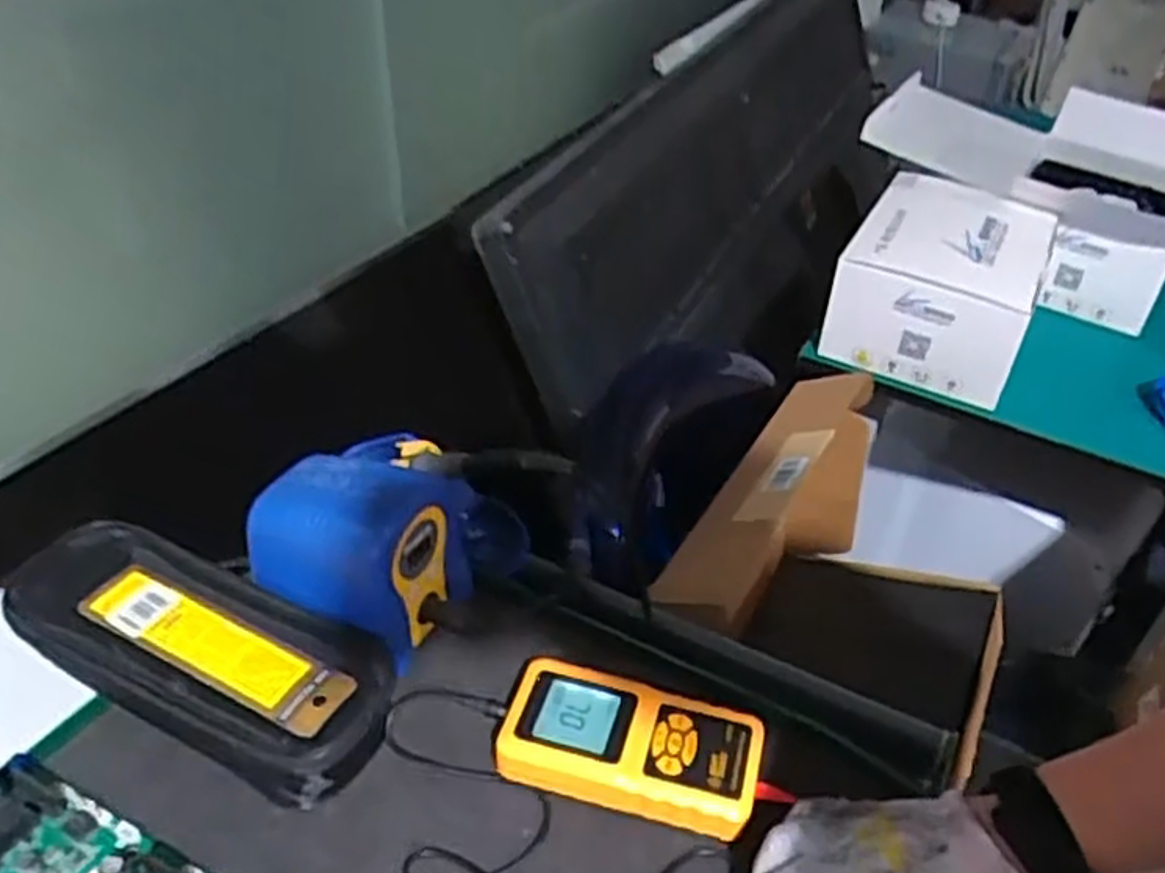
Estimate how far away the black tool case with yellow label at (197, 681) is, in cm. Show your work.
Endpoints: (39, 551), (375, 753)
True size ~ 22.4 cm
Apparent size = sqrt((375 - 39)**2 + (753 - 551)**2) = 392 px
Focal length ~ 960 px
Depth = focal length * true size / apparent size = 960 * 22.4 / 392 = 54.9 cm
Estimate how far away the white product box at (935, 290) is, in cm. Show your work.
Endpoints: (968, 187), (904, 384)
True size ~ 23.7 cm
Apparent size = sqrt((968 - 904)**2 + (384 - 187)**2) = 207 px
Depth = focal length * true size / apparent size = 960 * 23.7 / 207 = 109.9 cm
